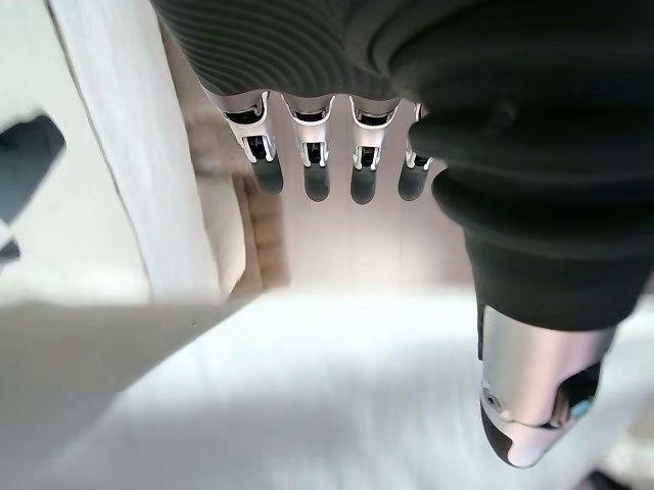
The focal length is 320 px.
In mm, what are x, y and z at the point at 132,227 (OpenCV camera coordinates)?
(-497, -85, 790)

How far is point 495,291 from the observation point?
7.0 cm

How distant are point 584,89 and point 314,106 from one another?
89 mm

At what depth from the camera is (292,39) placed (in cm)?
6.3

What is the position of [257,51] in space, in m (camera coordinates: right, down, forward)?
(-0.016, -0.045, 0.068)

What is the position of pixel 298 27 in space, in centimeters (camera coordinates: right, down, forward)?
(-0.6, -4.4, 6.0)

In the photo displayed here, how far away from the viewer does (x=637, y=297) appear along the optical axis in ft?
0.201

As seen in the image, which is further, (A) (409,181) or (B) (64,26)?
(B) (64,26)

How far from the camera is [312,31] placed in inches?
2.38

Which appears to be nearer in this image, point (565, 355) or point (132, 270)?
point (565, 355)

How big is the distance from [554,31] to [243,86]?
65 mm

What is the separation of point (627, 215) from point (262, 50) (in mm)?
77

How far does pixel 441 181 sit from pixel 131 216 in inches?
35.06

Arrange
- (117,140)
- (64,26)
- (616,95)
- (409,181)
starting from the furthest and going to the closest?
(117,140), (64,26), (409,181), (616,95)

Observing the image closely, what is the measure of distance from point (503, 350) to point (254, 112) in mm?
109

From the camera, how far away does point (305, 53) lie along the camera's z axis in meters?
0.065

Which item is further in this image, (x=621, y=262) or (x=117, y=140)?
(x=117, y=140)

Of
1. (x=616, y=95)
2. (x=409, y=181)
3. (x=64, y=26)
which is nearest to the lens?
(x=616, y=95)

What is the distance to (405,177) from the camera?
0.481ft

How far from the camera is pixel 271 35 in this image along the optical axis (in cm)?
6.4

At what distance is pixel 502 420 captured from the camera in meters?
0.082

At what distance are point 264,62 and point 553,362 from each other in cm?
9.0

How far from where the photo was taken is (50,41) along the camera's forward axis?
561 millimetres
